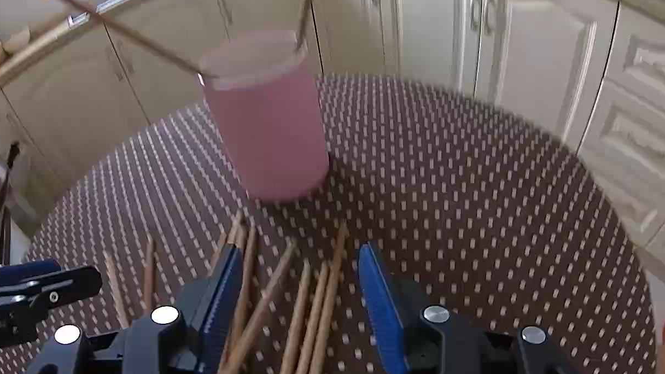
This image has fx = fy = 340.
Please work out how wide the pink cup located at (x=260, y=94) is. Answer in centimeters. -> 7.5cm
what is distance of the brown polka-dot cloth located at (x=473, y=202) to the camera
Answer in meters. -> 0.229m
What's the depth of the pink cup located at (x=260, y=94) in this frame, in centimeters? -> 20.3cm
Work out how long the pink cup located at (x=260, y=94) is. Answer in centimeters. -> 13.6cm
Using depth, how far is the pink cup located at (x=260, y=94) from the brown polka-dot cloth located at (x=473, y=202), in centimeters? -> 17.2cm
